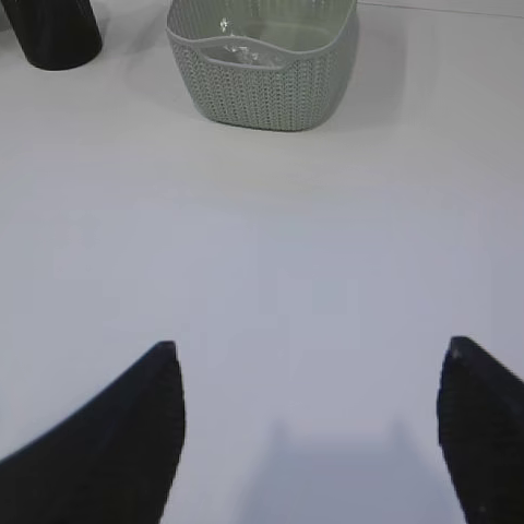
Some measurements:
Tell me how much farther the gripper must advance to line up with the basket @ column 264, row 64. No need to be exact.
15 in
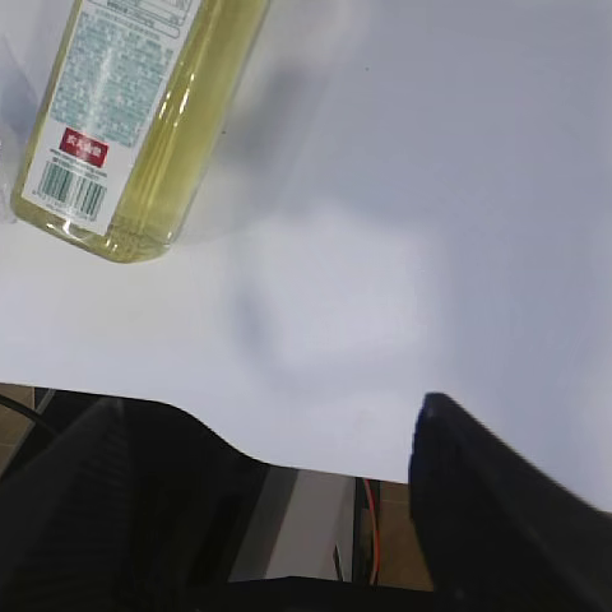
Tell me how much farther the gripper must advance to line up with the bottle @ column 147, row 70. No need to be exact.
5 in
